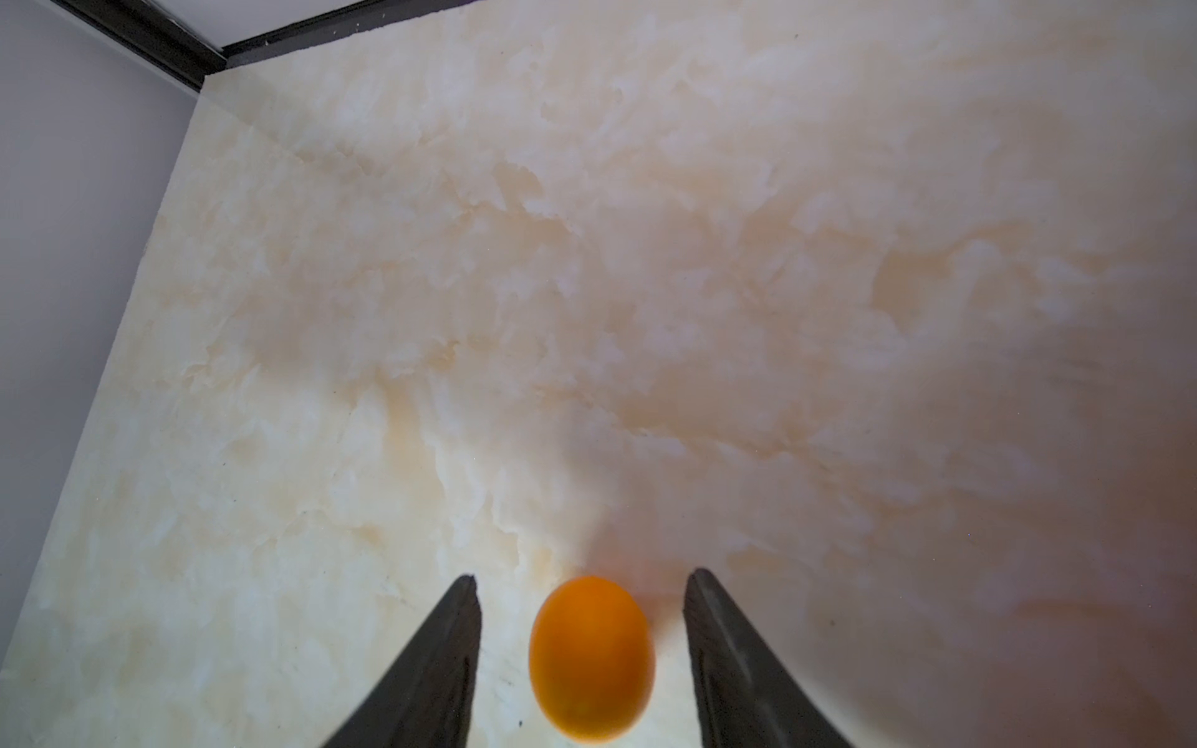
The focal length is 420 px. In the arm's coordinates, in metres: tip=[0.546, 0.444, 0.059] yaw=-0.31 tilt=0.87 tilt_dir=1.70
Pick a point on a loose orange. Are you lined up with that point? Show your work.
Loose orange: at (591, 658)
Where the gripper would land if it went straight down: (605, 582)
Gap right in the picture ≈ -0.002 m
Gap up in the picture ≈ -0.014 m
Picture right, in the arm's axes = (cos(yaw), sin(yaw)) = (cos(-0.31), sin(-0.31)) = (0.952, -0.305)
Picture up, in the arm's axes = (-sin(yaw), cos(yaw)) = (0.305, 0.952)
Move = gap right × picture right + gap up × picture up = -0.002 × (0.952, -0.305) + (-0.014) × (0.305, 0.952) = (-0.006, -0.013) m
Goal = tip + move = (0.546, 0.444) + (-0.006, -0.013) = (0.540, 0.431) m
Distance to move = √((-0.006)² + (-0.013)²) = 0.014 m
Lined up (within 0.02 m)? 0.014 < 0.02, so yes
